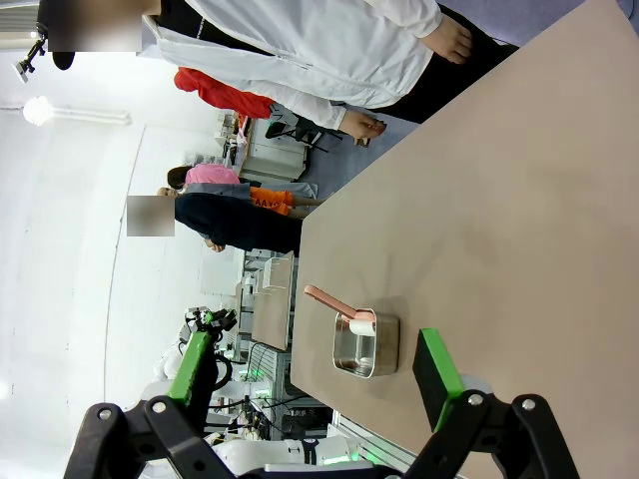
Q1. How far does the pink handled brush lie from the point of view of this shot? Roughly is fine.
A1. 669 millimeters

